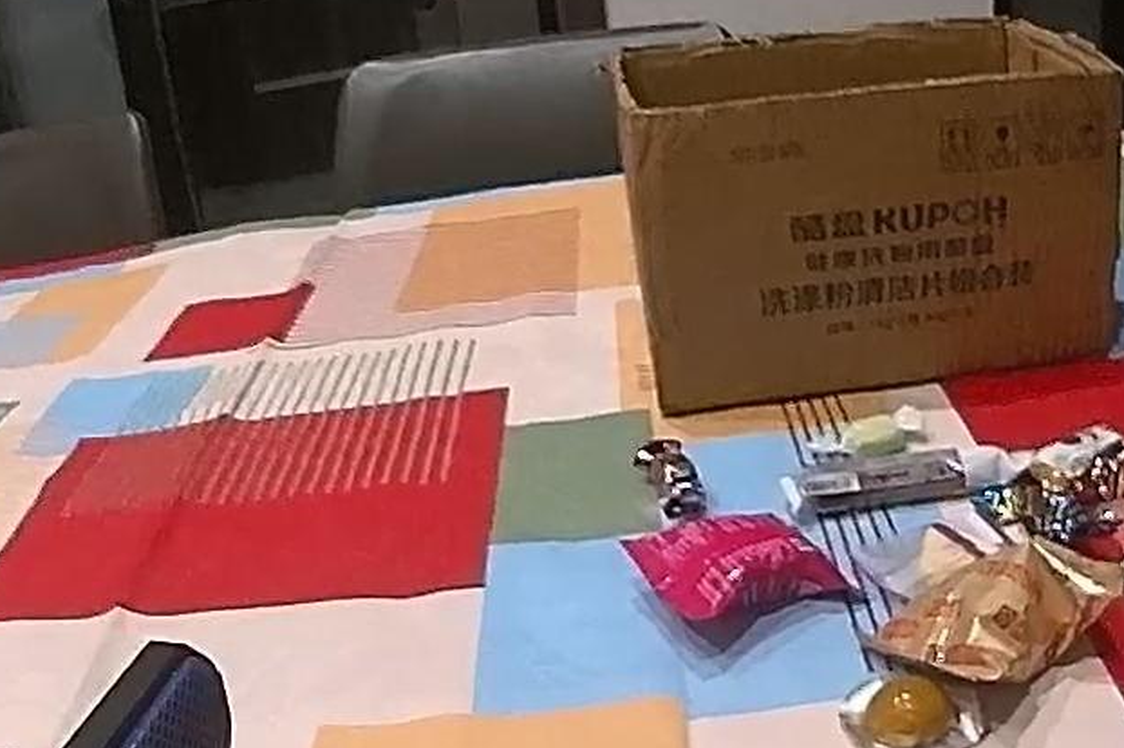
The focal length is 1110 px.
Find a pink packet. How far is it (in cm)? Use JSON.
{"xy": [730, 568], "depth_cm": 37.3}
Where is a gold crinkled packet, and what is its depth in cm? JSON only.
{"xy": [992, 613], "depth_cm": 33.1}
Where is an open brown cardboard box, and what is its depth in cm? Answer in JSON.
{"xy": [871, 212], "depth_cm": 49.1}
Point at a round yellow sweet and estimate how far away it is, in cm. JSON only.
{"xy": [908, 712], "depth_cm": 32.5}
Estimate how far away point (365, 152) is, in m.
0.945
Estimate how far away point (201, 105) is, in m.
3.410
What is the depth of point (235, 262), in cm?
80.8
